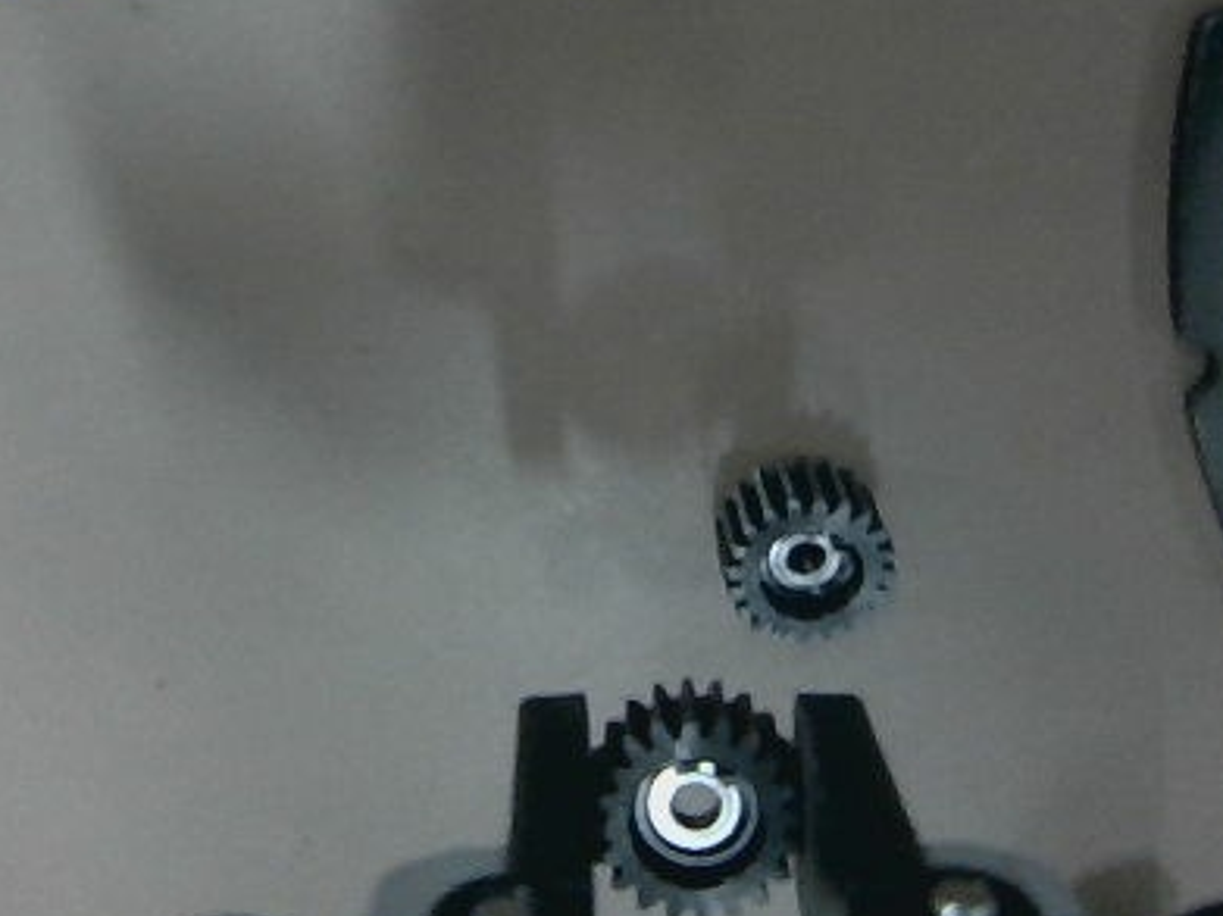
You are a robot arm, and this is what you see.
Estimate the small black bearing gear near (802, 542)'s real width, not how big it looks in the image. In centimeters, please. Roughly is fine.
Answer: 2
